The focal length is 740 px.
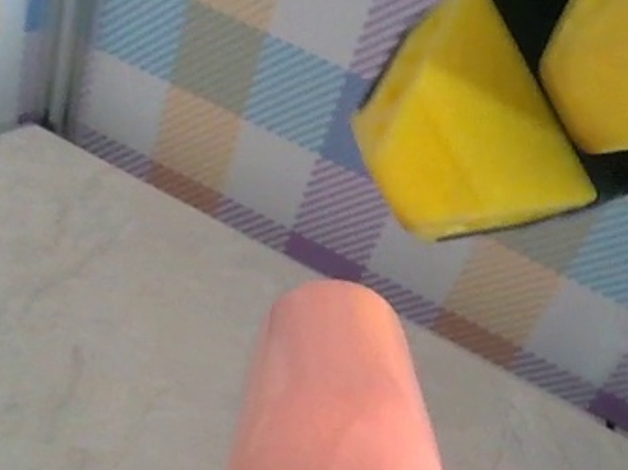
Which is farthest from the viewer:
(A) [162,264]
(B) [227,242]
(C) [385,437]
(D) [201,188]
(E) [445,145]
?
(D) [201,188]

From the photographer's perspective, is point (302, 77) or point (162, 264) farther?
point (302, 77)

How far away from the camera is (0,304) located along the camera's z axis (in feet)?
1.709

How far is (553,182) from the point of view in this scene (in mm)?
164

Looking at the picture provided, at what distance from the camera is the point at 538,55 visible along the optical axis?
0.569 ft

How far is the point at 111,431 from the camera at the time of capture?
45.1cm

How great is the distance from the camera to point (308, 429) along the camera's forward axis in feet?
0.199

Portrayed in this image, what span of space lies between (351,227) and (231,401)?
29.2 centimetres

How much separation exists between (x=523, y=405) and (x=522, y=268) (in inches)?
5.56

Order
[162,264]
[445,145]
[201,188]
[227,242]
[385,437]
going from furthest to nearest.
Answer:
1. [201,188]
2. [227,242]
3. [162,264]
4. [445,145]
5. [385,437]

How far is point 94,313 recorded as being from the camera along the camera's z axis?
1.788ft

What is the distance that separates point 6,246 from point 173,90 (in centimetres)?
27.3

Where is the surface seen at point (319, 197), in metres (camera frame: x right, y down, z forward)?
(0.006, -0.037, 0.759)

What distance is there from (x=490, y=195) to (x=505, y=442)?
46.5 cm

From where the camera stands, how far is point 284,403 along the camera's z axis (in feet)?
0.212

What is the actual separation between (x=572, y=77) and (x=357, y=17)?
1.996ft

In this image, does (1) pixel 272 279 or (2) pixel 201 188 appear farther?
(2) pixel 201 188

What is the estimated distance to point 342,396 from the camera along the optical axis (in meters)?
0.064

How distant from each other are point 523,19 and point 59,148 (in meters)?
0.645

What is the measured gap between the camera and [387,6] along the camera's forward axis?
0.674 m

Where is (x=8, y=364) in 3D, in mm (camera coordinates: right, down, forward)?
(-199, 84, 474)

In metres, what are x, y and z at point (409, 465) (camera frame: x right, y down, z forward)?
(0.008, 0.019, 0.060)

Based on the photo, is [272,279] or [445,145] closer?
[445,145]
